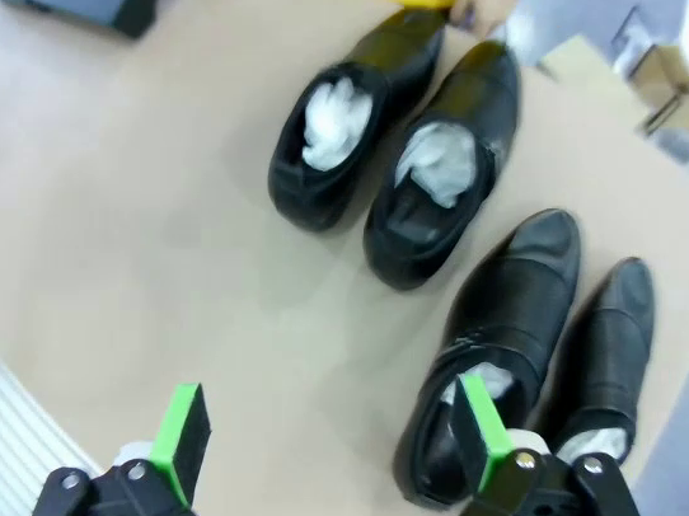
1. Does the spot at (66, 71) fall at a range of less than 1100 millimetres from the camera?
Yes.
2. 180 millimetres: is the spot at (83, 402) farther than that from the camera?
Yes.
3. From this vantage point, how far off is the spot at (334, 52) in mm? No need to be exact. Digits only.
469
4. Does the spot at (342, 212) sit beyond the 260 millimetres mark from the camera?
Yes.
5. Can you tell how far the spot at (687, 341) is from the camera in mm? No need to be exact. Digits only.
367
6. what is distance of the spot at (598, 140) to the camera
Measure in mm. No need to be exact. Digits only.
423
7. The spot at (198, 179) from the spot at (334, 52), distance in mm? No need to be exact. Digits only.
200
